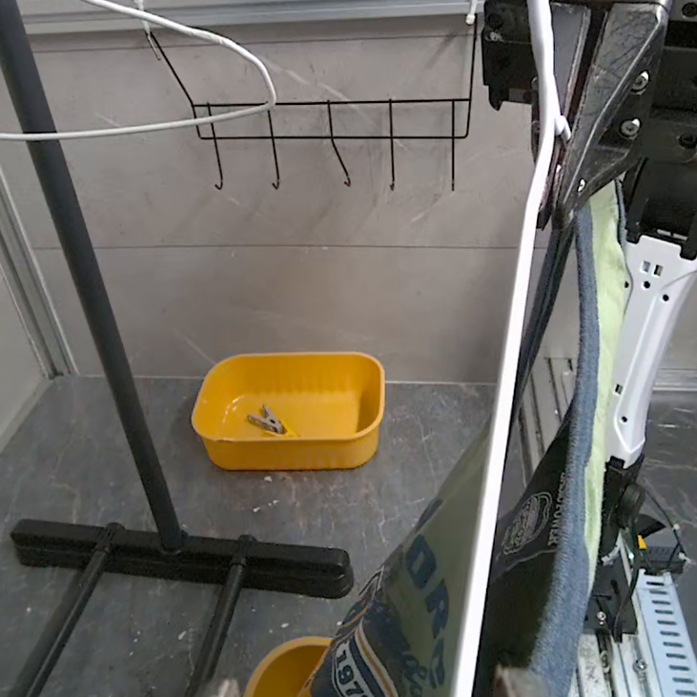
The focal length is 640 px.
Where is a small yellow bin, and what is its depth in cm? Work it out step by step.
Position in the image: (319, 391)
Opposite edges: (193, 411), (383, 411)
Size in the image = 383 - 193 = 190 px
True size: about 25.6 cm
Distance = focal length * true size / size in the image = 640 * 25.6 / 190 = 86.2 cm
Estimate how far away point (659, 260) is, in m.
0.501
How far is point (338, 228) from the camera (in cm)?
88.8
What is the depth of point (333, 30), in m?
0.745
